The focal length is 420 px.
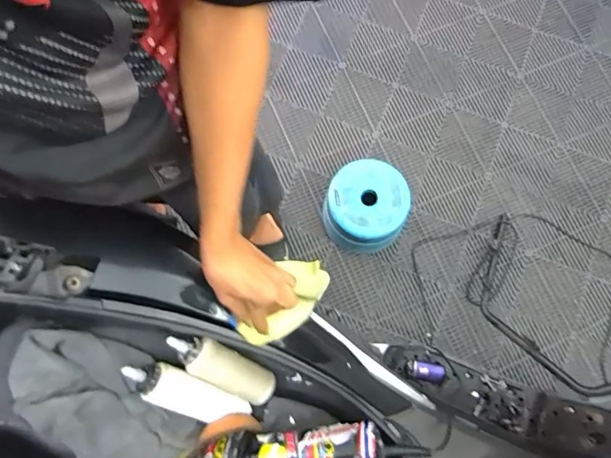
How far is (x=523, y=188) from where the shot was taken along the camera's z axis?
138.4cm

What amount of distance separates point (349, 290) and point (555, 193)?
2.537 ft

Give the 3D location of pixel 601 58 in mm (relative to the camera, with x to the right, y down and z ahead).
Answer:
(1062, -611, 1464)

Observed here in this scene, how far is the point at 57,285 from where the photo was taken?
1.760ft

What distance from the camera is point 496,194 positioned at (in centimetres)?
137.0

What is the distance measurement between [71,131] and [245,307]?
0.27 meters

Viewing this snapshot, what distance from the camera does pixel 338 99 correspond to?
1469 millimetres

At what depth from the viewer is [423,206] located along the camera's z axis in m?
1.38

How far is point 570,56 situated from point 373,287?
112.0cm

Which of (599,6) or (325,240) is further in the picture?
(599,6)

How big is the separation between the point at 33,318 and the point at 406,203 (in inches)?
34.44

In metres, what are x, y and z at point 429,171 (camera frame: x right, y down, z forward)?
(0.418, -0.193, 1.405)

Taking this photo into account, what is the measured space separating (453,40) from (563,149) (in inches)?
21.44

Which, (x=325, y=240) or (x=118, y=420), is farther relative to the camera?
(x=325, y=240)

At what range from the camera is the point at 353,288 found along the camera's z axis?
4.338 ft

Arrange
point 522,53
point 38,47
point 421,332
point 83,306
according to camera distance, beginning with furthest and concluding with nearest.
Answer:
point 522,53 → point 421,332 → point 83,306 → point 38,47

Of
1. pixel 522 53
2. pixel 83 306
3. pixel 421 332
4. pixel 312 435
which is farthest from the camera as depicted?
pixel 522 53

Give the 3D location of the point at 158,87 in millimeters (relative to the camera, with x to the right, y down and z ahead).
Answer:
(-139, -134, 410)

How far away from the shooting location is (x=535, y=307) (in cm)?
129.2

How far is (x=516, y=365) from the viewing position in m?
1.23

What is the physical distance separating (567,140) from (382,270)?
0.78m

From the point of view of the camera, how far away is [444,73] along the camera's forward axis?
1.48 meters

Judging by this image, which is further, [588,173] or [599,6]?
[599,6]
